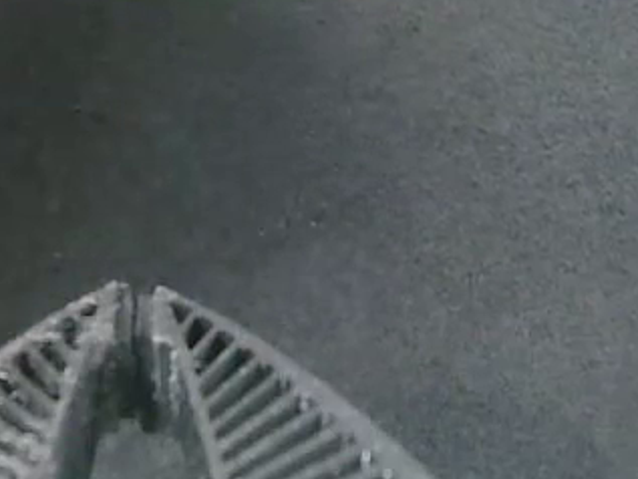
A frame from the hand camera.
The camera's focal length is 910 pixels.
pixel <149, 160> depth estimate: 9.6in
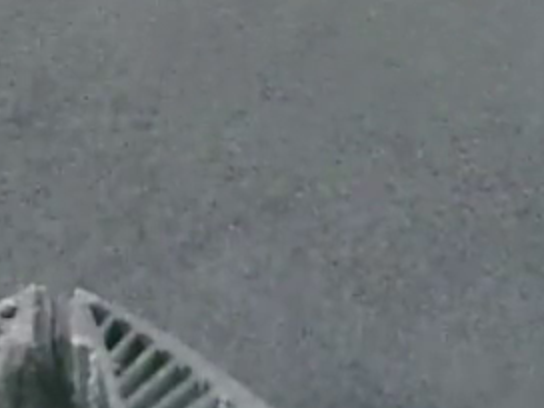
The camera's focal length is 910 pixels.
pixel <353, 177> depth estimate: 8.9in
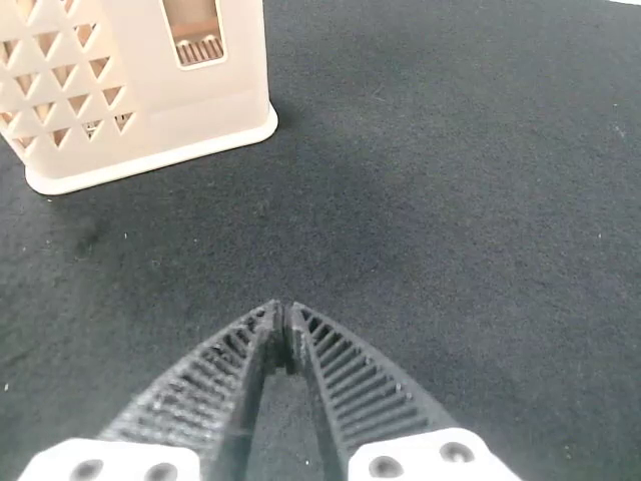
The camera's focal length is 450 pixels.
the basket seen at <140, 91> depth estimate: 10.2in
